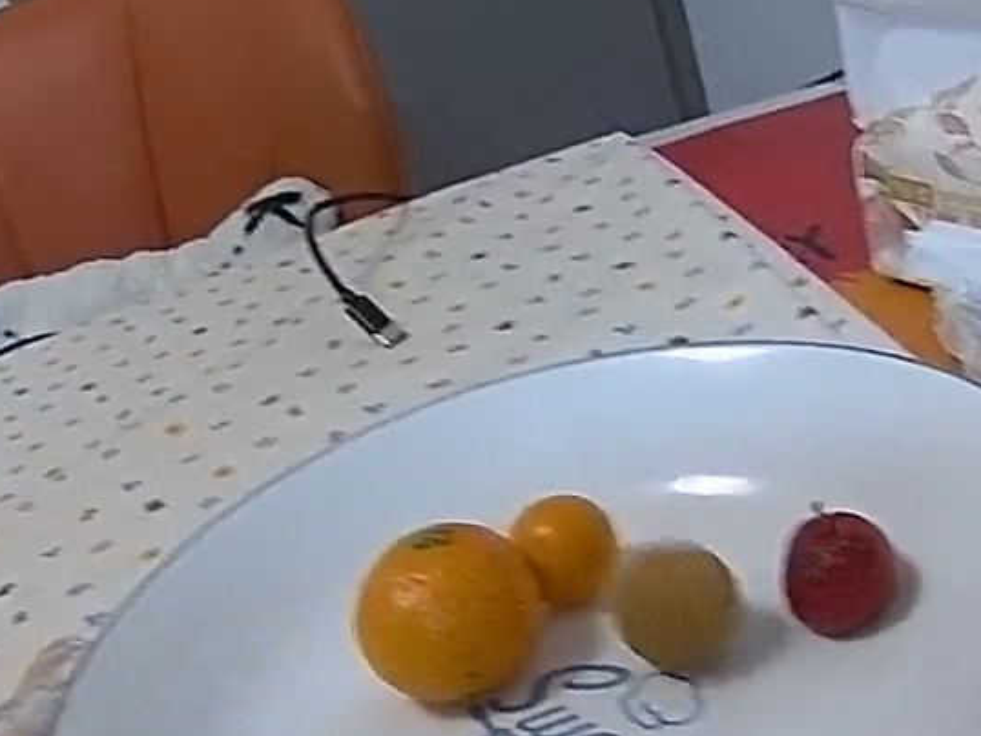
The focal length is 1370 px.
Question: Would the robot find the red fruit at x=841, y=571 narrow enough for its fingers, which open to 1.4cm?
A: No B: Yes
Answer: A

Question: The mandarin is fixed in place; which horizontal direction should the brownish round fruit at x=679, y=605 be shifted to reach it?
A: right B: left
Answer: B

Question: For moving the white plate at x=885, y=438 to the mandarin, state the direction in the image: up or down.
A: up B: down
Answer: B

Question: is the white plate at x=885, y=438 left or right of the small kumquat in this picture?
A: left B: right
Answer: B

